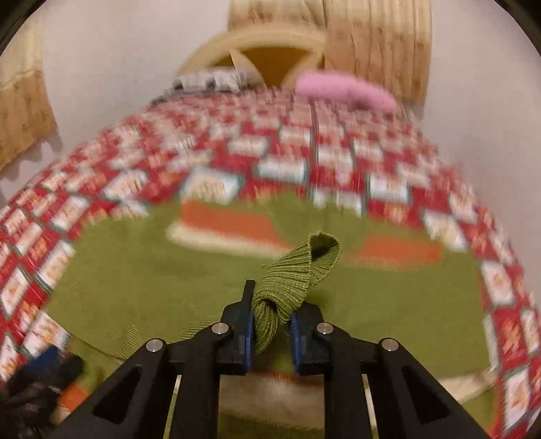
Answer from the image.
The spot at (x=410, y=100) has a depth from the camera of 113.1 cm.
Between the spot at (x=329, y=109) and the spot at (x=410, y=186), the more distant from the lens is the spot at (x=329, y=109).
Of the spot at (x=374, y=165) and the spot at (x=296, y=319), nearest the camera position is the spot at (x=296, y=319).
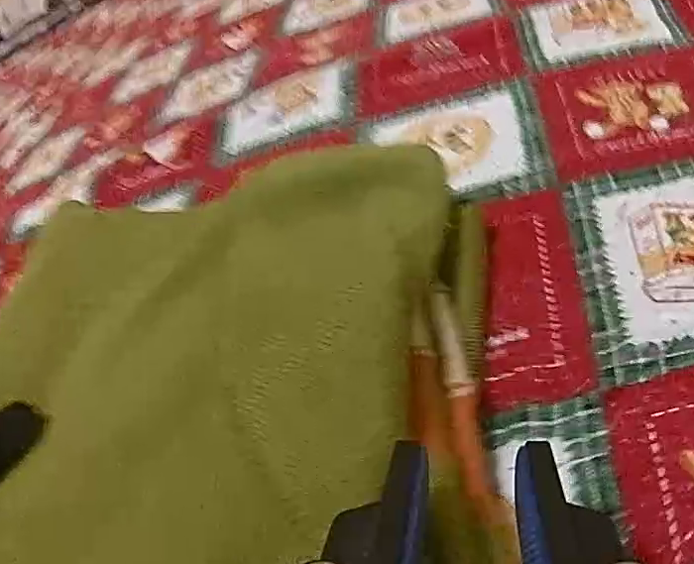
The spot at (x=107, y=151) has a depth from the camera of 44.6 cm.
Between the spot at (x=530, y=305) and the spot at (x=0, y=45), the more distant from the lens is the spot at (x=0, y=45).
Of the spot at (x=692, y=550) and the spot at (x=502, y=365), nearest the camera position is the spot at (x=692, y=550).
